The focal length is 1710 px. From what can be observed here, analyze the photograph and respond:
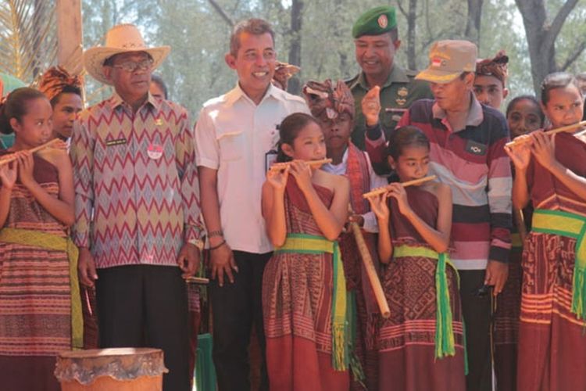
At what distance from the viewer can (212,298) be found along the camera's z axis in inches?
366

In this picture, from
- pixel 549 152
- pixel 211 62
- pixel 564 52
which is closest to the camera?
pixel 549 152

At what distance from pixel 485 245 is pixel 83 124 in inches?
89.6

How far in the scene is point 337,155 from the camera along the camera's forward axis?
9.68m

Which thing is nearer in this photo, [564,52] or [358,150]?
[358,150]

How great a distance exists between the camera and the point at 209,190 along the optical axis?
30.6 ft

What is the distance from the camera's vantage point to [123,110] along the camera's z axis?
9217mm

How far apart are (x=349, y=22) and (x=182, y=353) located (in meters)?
34.2

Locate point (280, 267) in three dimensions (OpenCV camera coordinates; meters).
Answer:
(-0.07, 0.38, 8.96)

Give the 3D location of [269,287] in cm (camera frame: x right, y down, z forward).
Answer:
(-12, 48, 895)

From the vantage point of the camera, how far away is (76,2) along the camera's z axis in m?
13.8

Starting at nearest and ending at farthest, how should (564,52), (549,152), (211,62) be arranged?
(549,152)
(564,52)
(211,62)

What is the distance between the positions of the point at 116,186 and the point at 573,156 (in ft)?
7.89

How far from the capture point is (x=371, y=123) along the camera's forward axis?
9374 millimetres

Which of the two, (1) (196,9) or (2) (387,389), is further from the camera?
(1) (196,9)

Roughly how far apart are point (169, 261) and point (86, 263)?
438 mm

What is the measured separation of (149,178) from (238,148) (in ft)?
1.84

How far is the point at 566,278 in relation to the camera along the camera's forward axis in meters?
8.81

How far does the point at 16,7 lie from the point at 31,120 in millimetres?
5790

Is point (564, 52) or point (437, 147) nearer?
point (437, 147)

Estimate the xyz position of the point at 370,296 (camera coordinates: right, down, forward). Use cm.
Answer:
(43, 55, 937)

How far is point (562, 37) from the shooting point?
41.2 meters

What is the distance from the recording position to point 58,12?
1364 centimetres
